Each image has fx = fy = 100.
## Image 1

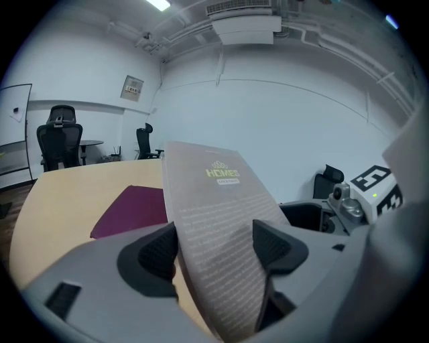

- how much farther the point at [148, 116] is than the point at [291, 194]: 36.5 inches
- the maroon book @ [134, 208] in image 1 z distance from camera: 7.9 inches
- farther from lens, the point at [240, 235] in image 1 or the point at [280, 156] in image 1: The point at [280, 156] in image 1
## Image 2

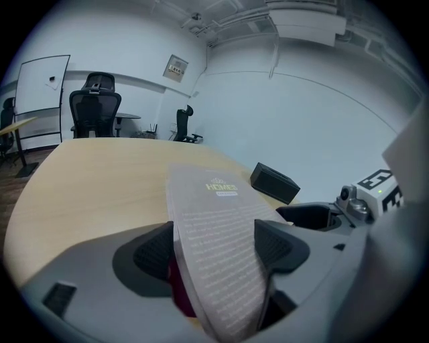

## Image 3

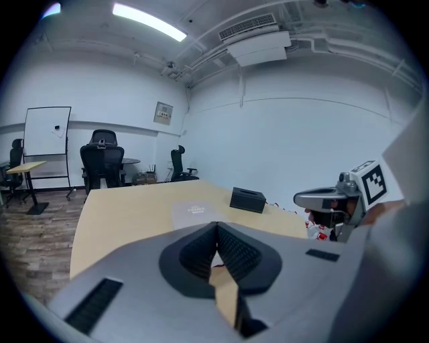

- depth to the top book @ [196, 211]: 13.8 inches
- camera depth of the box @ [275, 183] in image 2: 15.0 inches
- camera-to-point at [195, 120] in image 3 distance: 95.0 inches
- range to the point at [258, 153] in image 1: 51.6 inches
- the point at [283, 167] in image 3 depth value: 49.5 inches
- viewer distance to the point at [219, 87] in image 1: 54.3 inches
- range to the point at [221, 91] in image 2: 65.3 inches
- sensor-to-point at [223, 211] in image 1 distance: 3.8 inches
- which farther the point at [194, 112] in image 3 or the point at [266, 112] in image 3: The point at [194, 112] in image 3
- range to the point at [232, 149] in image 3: 69.9 inches
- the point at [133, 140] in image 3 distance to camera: 75.6 inches
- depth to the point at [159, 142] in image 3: 93.8 inches
